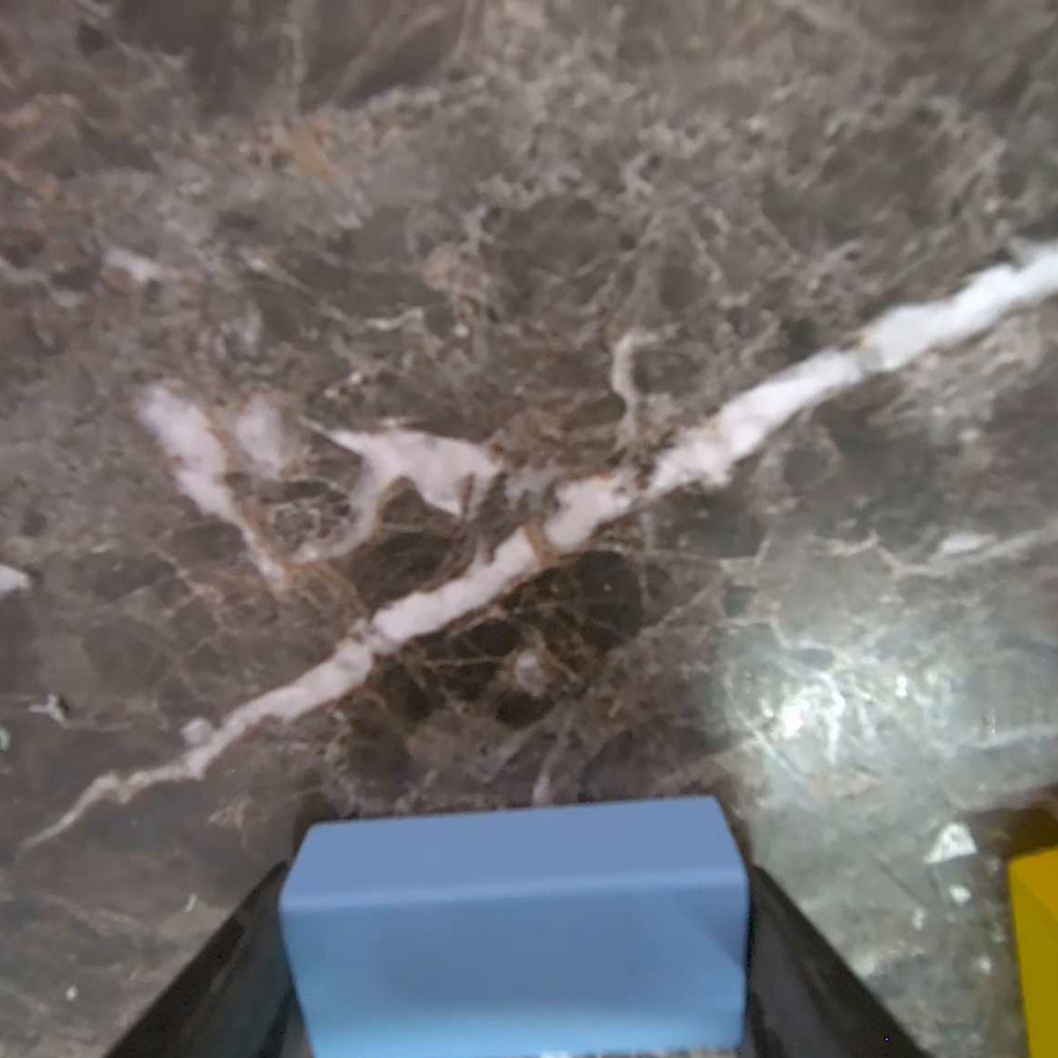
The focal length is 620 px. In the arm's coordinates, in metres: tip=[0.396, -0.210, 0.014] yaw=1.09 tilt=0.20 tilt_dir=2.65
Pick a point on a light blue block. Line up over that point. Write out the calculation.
Light blue block: pixel (512, 936)
Going straight down, the gripper lands at: (521, 896)
Error right in the picture ≈ -0.002 m
Error up in the picture ≈ 0.009 m, ignoring height (the point only appears below the landing spot because of the viewpoint)
Picture right, in the arm's axes = (cos(yaw), sin(yaw)) = (cos(1.09), sin(1.09)) = (0.462, 0.887)
Picture up, in the arm's axes = (-sin(yaw), cos(yaw)) = (-0.887, 0.462)
Move = error right · picture right + error up · picture up = -0.002 · (0.462, 0.887) + 0.009 · (-0.887, 0.462) = (-0.009, 0.002) m
New position = tip + move = (0.396, -0.210) + (-0.009, 0.002) = (0.387, -0.208) m
Length of the move = √((-0.009)² + 0.002²) = 0.009 m
Lined up already (within 0.02 m)? 0.009 < 0.02, so yes
